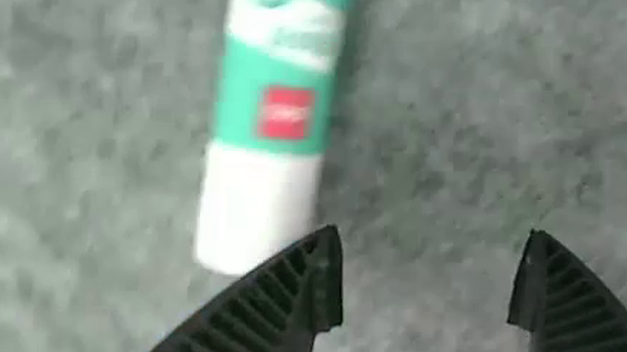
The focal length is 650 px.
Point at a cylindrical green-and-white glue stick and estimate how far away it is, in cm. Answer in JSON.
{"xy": [285, 35], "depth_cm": 11.7}
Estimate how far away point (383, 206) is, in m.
0.135
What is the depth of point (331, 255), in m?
0.117
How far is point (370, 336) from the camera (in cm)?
13.8
